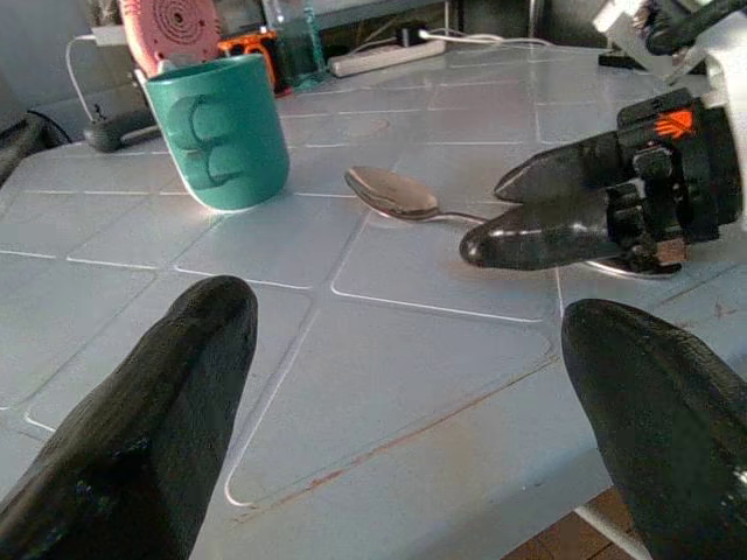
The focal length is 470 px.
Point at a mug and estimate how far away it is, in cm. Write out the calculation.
Location: (214, 107)
Endpoints: (169, 150), (279, 121)
Size in the image = √((279 − 169)² + (150 − 121)²) = 114 px
Actual size ≈ 7.4 cm
Distance = focal length × actual size ÷ size in the image = 470 × 7.4 ÷ 114 = 30.5 cm
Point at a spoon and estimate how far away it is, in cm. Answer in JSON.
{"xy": [398, 197], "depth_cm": 27.6}
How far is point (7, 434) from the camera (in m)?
0.186
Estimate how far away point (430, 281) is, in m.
0.225
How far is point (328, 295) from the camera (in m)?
0.229
